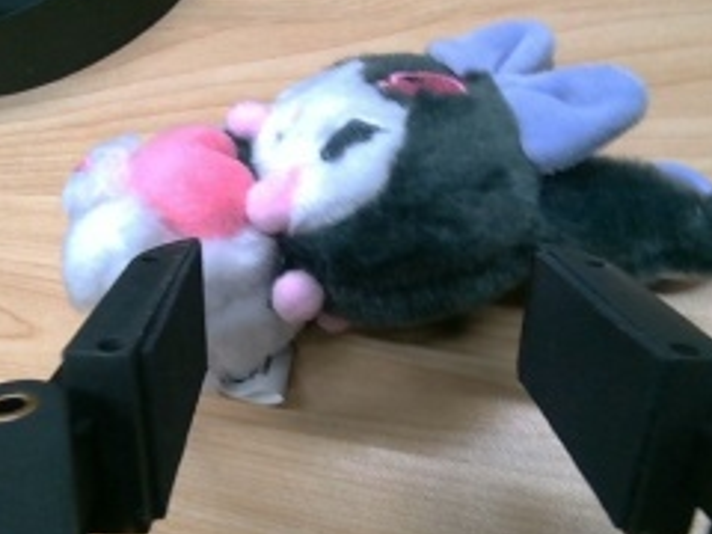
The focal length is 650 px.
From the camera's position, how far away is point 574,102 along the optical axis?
12.8 centimetres

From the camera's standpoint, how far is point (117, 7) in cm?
23.7

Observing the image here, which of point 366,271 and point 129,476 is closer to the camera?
point 129,476

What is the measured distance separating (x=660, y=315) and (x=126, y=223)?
0.085 m

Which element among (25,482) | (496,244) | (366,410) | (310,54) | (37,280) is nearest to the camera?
(25,482)

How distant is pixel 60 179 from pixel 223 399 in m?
0.107

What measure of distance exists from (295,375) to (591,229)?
0.072 metres

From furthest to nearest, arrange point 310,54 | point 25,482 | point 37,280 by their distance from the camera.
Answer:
point 310,54 > point 37,280 > point 25,482

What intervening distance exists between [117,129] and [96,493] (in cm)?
17.2

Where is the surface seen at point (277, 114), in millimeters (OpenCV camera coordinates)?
(-17, -32, 136)

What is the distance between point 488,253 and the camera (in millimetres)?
123

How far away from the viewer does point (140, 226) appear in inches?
4.51

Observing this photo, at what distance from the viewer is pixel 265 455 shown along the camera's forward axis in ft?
0.462

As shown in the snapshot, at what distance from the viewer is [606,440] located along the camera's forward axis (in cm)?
8.0

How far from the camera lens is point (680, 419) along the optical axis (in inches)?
2.84

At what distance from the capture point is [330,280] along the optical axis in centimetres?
12.7

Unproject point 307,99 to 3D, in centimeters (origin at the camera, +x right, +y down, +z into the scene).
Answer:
(-1.0, -3.5, 13.4)

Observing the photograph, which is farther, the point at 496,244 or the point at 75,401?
the point at 496,244

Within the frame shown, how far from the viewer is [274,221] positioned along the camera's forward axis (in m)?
0.125

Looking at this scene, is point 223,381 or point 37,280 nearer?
point 223,381

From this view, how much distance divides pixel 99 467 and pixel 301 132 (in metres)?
0.078

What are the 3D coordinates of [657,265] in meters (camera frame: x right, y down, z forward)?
(0.056, 0.000, 0.124)

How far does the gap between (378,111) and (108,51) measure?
165 millimetres
